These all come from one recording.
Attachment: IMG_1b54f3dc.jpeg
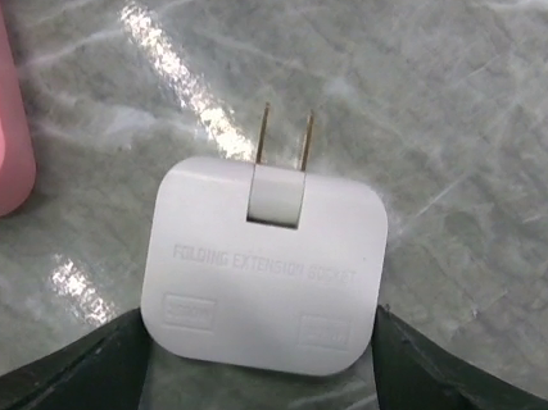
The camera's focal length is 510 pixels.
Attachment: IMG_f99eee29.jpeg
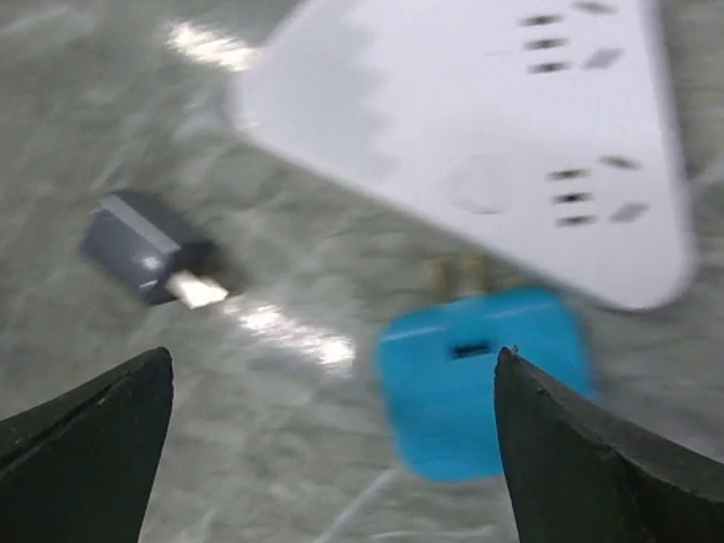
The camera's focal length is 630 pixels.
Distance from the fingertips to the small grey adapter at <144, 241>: 0.096 metres.
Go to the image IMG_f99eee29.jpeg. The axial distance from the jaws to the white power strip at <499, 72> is 0.071 metres.
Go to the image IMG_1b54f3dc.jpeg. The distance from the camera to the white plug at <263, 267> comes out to 0.134 metres.
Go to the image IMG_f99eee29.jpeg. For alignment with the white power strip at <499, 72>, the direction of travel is right.
